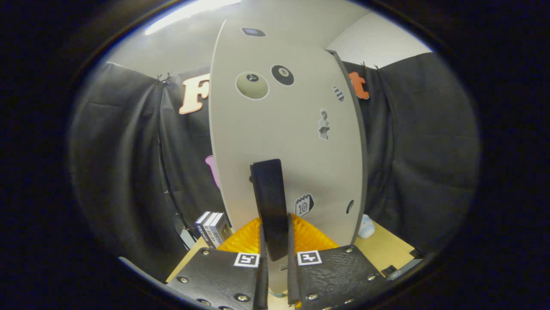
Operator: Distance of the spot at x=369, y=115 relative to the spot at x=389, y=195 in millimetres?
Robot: 623 millimetres
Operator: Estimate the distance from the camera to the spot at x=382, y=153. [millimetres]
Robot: 675 millimetres
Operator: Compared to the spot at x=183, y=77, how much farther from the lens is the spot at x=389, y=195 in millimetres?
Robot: 113 millimetres
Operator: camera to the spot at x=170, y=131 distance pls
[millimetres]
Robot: 659 millimetres
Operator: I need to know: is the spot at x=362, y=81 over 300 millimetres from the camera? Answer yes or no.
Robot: yes
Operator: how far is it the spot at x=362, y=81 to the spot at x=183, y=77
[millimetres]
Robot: 1133 millimetres
